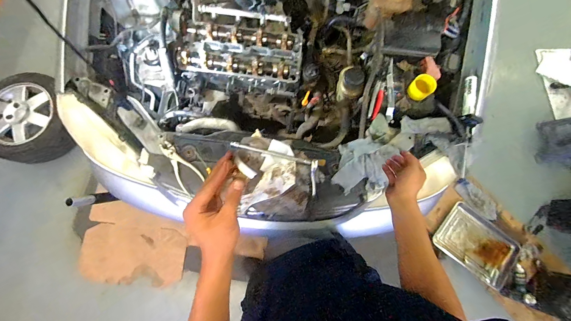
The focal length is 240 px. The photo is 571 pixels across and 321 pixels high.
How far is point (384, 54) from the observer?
826 millimetres

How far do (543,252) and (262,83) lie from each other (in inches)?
73.21

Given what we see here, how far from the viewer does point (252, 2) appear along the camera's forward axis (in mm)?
866

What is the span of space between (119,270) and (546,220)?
104.99 inches

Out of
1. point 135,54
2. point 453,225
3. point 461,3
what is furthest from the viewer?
point 453,225

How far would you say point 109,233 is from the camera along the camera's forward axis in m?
1.482

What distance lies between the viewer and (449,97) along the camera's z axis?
2.695ft

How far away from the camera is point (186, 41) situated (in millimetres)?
901

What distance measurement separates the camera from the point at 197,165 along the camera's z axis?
0.799m

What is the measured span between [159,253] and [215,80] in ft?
4.022

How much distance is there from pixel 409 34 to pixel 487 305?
1.522 m

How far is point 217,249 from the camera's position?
0.371 m

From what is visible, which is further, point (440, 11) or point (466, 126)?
point (440, 11)

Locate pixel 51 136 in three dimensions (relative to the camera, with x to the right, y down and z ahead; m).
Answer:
(-1.678, -0.173, 1.721)

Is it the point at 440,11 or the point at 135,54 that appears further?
the point at 135,54

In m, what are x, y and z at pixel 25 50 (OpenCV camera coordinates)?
(-1.900, -0.807, 1.752)

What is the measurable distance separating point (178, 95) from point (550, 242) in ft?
7.243

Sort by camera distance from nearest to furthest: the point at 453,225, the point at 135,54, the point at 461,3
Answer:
1. the point at 461,3
2. the point at 135,54
3. the point at 453,225

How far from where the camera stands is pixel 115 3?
91.4 centimetres

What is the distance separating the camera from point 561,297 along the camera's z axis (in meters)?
1.322

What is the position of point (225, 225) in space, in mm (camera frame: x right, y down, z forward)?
(-91, 100, 367)

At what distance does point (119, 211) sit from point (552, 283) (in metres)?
2.559

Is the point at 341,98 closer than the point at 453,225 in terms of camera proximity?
Yes
